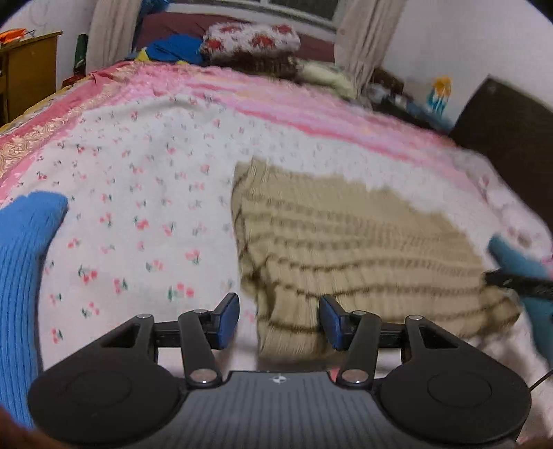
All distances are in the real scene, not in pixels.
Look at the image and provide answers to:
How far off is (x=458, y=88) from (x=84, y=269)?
2.15m

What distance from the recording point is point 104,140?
0.30 m

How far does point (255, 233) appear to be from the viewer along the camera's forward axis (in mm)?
207

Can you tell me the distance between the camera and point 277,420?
4.6 cm

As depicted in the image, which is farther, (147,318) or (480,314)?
(480,314)

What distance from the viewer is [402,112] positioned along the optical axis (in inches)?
57.47

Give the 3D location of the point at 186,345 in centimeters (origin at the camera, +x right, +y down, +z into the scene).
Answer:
(-3.0, 3.4, 7.5)

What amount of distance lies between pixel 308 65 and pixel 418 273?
5.232ft

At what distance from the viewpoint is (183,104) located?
1.261 ft

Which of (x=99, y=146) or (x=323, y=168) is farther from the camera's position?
(x=323, y=168)

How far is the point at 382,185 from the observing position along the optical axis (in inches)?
17.59

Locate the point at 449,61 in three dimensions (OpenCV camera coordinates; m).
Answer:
(1.300, -1.361, 1.266)

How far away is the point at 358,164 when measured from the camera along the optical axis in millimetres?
481

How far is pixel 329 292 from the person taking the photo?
0.17 meters

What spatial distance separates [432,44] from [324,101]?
1628 mm

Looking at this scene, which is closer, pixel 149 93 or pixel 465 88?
pixel 149 93

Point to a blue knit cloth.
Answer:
(24, 269)

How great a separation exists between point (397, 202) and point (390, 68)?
2165mm

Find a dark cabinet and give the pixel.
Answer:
[504,138]
